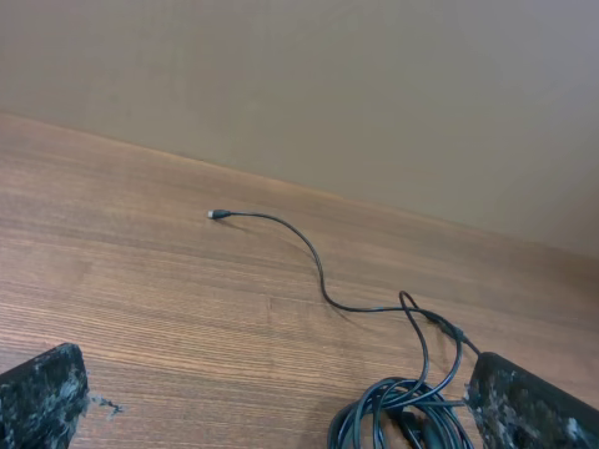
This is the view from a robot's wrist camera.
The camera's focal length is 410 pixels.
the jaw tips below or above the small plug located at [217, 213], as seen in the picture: Below.
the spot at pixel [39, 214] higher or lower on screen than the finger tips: Higher.
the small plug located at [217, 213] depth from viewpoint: 48.1cm.
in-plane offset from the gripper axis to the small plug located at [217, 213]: Left 7.9cm, down 12.7cm.
